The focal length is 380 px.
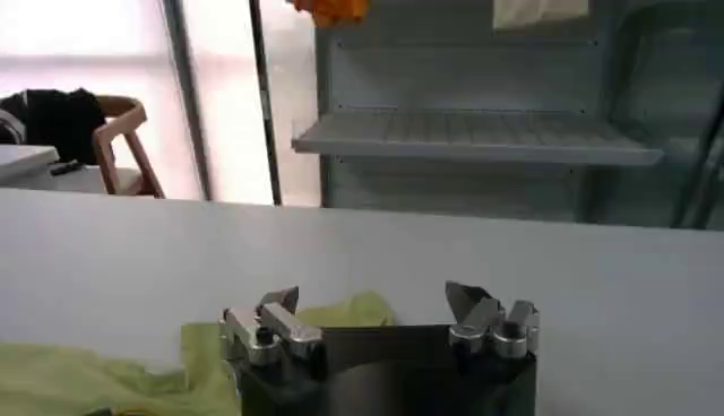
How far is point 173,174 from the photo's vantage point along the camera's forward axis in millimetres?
1887

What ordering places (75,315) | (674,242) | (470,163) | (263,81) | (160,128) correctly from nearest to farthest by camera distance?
(75,315)
(674,242)
(263,81)
(470,163)
(160,128)

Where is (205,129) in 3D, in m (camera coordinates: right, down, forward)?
(-0.743, -0.395, 1.722)

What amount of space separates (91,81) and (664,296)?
7.334 ft

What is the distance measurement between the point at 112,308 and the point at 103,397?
0.311 ft

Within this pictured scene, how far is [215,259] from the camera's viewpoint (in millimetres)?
365

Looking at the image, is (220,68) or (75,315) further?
(220,68)

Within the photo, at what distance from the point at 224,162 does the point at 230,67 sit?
17.16 inches

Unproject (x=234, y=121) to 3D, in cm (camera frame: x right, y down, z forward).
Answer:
(-59.1, -42.0, 167.6)

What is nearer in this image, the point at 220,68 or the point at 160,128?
the point at 220,68

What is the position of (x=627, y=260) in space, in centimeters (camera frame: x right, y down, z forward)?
(24.8, 4.3, 35.2)

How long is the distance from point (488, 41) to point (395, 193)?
0.59m

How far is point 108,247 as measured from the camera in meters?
0.39

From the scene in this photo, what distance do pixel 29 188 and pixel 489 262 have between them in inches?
33.60

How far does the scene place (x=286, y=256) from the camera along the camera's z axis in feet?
1.21

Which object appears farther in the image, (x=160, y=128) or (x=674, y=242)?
(x=160, y=128)

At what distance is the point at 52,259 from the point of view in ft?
1.22

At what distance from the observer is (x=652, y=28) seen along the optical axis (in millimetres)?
1031

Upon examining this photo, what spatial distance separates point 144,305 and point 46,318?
0.07 metres

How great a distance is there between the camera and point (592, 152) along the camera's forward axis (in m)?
0.89

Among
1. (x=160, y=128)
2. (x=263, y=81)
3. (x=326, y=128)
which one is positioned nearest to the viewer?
(x=263, y=81)

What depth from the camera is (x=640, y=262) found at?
34.8cm

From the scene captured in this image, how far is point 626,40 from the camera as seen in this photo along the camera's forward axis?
1.07 m
